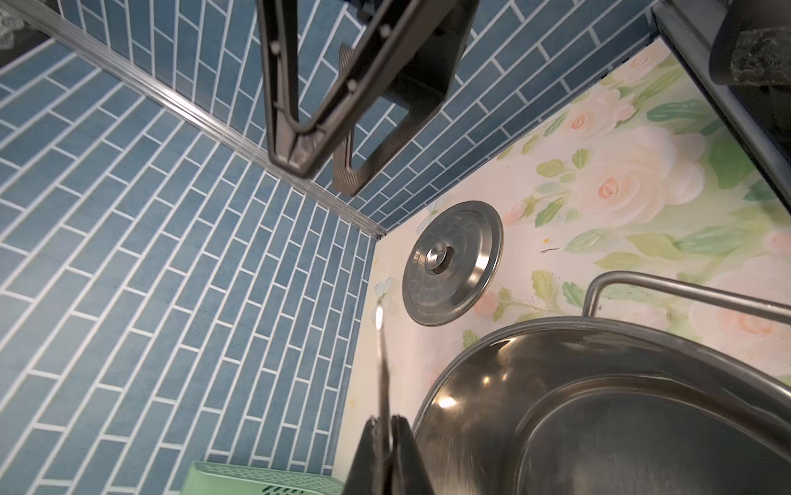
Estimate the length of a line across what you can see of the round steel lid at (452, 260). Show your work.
Real span ≈ 25.9 cm
Opposite edges: (419, 322), (485, 203)
Span in pixels = √((485 - 419)² + (322 - 203)²) = 136 px
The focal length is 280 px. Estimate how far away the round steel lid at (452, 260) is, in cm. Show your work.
Depth = focal length · real span / span in pixels = 280 · 25.9 / 136 = 53.3 cm
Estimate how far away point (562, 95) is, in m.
0.527
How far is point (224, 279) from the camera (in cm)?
60.4
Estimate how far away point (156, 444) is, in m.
0.466
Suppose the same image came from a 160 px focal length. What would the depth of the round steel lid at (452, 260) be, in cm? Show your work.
Depth = focal length · real span / span in pixels = 160 · 25.9 / 136 = 30.5 cm
